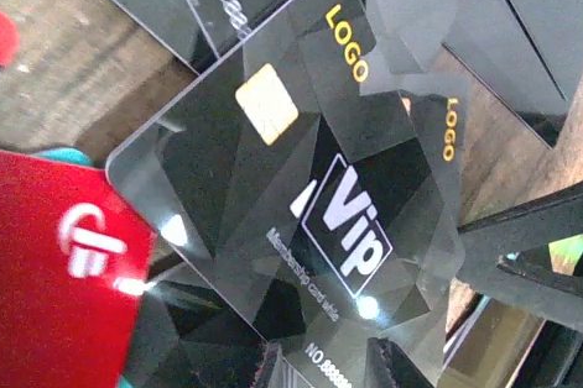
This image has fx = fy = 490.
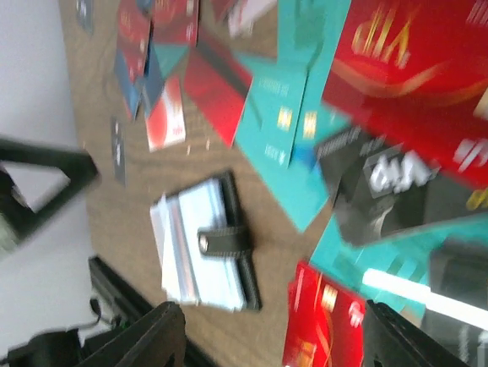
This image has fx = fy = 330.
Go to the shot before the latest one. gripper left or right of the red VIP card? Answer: right
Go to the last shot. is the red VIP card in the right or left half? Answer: right
